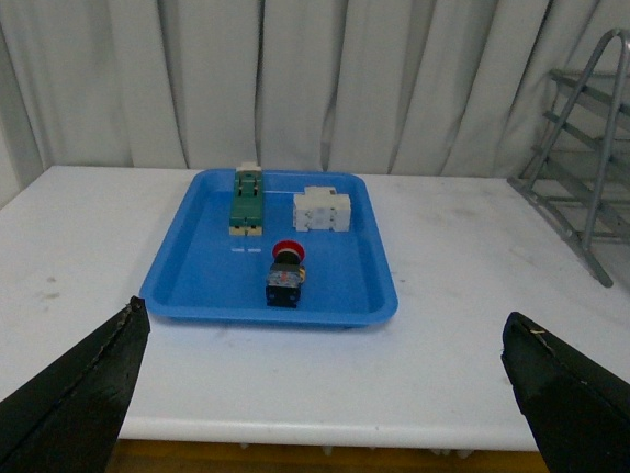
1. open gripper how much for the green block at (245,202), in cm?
The true width of the green block at (245,202) is 4.3cm.
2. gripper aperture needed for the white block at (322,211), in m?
The white block at (322,211) is approximately 0.078m in width.
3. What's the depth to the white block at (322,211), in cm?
The depth of the white block at (322,211) is 59.8cm.
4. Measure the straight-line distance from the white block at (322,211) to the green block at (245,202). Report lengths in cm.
The segment joining the white block at (322,211) and the green block at (245,202) has a length of 10.7cm.
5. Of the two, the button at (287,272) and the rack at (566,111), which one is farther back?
From the camera's viewpoint, the farther of the button at (287,272) and the rack at (566,111) is the rack.
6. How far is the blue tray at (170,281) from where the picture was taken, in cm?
The blue tray at (170,281) sits 49.6cm from the camera.
